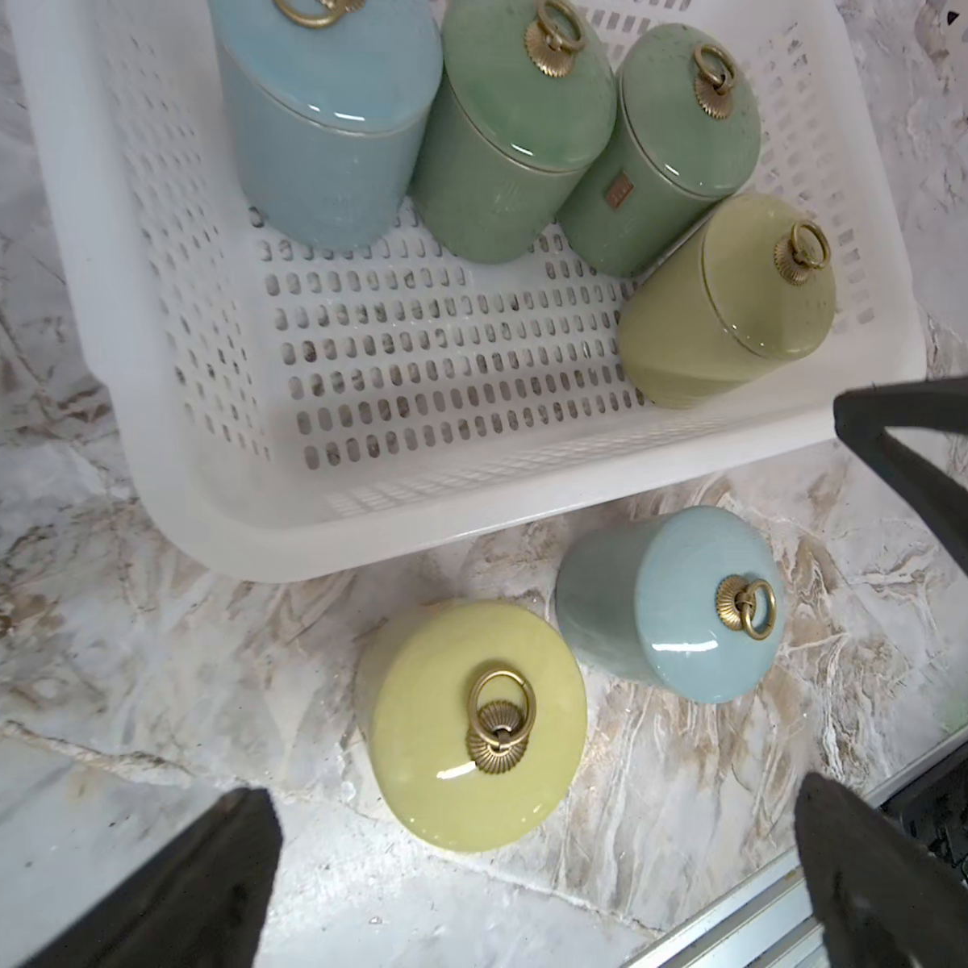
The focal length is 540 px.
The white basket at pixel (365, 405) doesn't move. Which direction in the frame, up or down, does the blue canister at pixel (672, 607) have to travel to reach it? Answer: Up
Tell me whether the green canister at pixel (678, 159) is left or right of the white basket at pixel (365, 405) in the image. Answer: Right
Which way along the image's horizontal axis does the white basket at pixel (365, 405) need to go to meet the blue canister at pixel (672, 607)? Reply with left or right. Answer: Right
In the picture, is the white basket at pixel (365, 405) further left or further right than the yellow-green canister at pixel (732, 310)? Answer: Left
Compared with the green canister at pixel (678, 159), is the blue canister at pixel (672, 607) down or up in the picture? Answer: Down
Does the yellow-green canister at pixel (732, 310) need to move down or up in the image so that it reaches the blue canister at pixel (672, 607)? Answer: Down
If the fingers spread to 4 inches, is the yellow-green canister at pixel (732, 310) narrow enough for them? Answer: Yes
